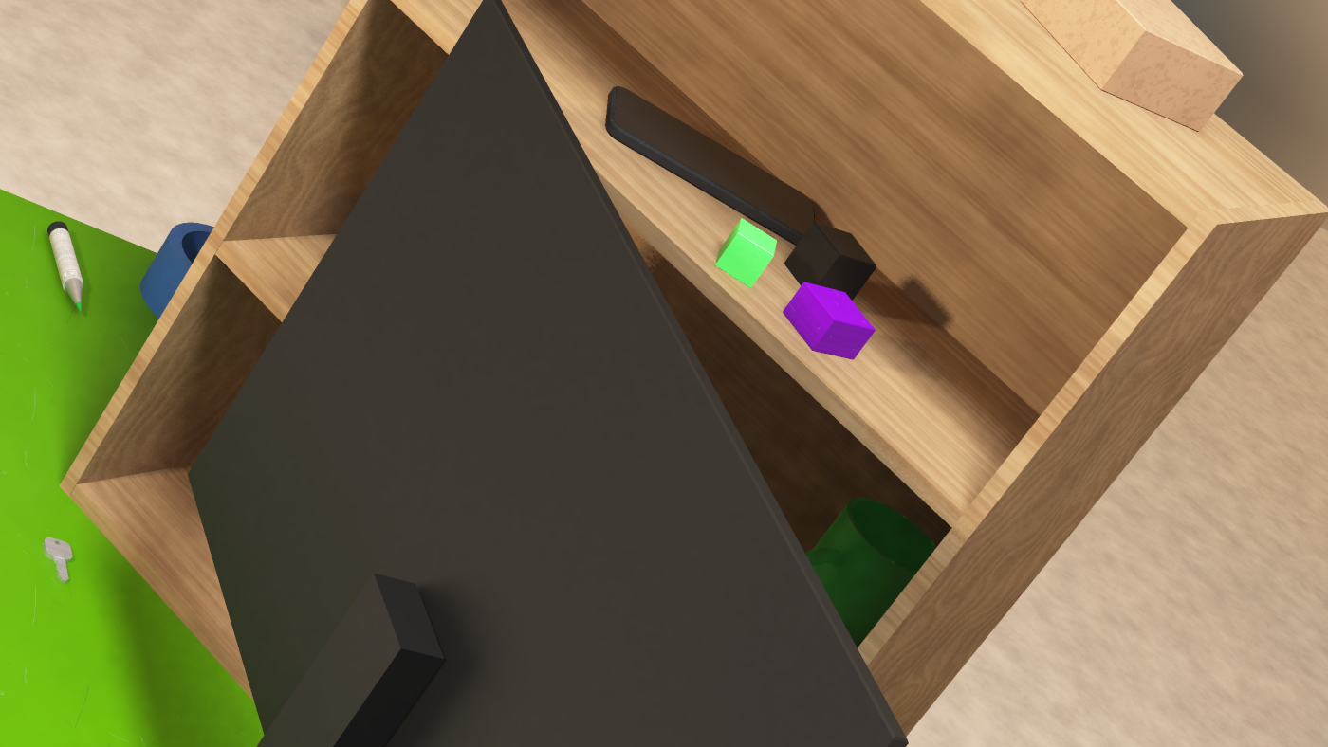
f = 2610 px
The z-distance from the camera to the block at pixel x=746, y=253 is one hundred forty-six centimetres.
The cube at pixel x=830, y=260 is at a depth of one hundred fifty centimetres.
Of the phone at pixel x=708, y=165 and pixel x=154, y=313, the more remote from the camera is pixel x=154, y=313.
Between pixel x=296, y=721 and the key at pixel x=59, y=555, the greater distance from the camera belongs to the key at pixel x=59, y=555.
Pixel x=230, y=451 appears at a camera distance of one hundred fifty-one centimetres.
